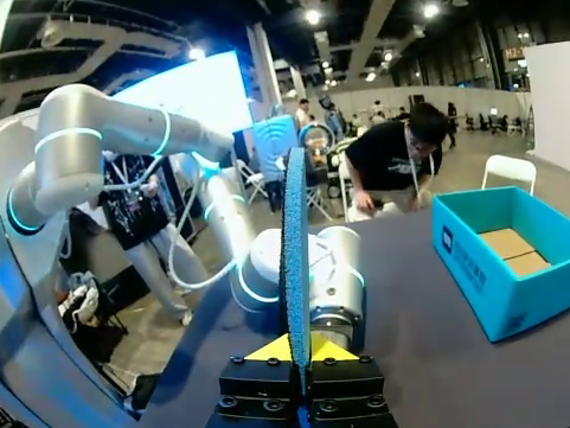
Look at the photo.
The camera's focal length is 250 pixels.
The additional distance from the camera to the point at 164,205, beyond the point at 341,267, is 1.21m.
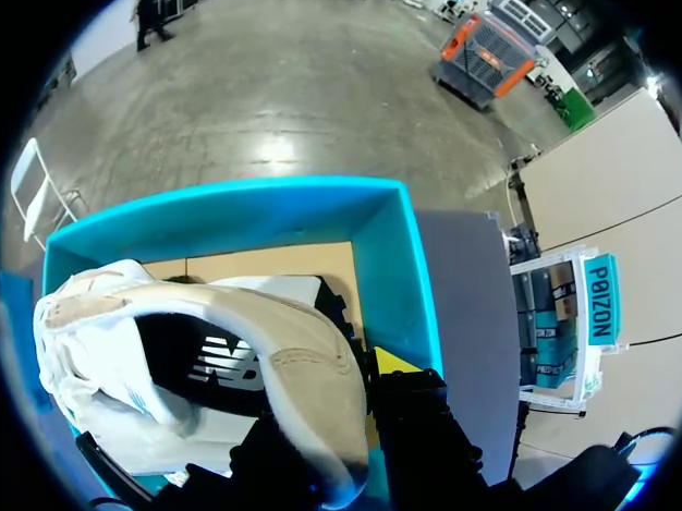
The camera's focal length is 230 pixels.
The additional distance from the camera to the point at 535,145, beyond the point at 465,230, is 1.95m.
